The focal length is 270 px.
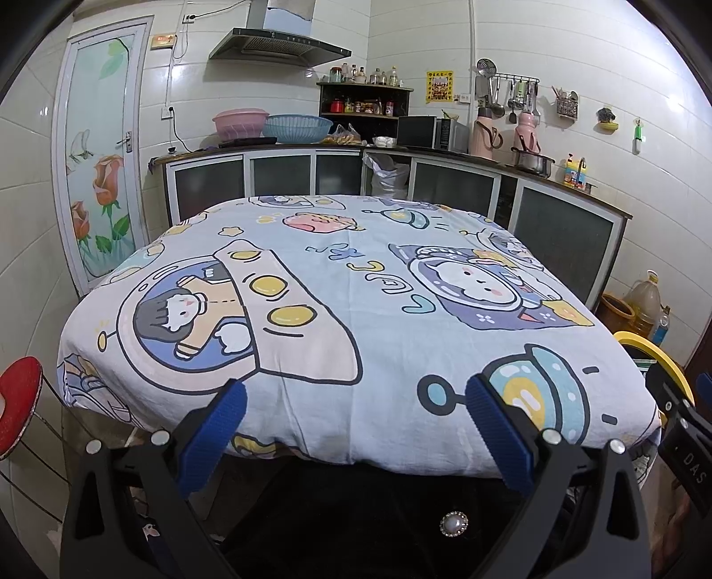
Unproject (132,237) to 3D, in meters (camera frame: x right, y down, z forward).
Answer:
(-1.587, -0.463, 1.417)

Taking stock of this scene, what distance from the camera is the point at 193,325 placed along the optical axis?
9.26 inches

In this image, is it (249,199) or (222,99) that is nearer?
(249,199)

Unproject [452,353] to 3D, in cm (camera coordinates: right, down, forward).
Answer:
(8.3, 4.4, 22.4)

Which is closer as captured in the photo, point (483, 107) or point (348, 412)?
point (348, 412)

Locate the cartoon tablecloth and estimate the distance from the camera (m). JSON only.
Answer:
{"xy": [347, 293], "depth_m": 0.309}

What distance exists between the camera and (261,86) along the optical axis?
1.536 m

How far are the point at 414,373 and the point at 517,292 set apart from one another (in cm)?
26.2

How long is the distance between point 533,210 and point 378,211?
1024 millimetres

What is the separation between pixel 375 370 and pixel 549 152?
2.032m

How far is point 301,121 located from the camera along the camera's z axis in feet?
4.785

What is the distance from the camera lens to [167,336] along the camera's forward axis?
0.221 m

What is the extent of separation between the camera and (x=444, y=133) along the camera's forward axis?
152.8 cm

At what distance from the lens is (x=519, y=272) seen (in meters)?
0.432

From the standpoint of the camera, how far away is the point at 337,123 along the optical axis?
2.135m

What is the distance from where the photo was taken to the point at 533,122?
3.971 feet

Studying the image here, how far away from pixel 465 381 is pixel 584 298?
4.714 ft

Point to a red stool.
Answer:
[18,400]

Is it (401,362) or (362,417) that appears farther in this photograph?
(401,362)
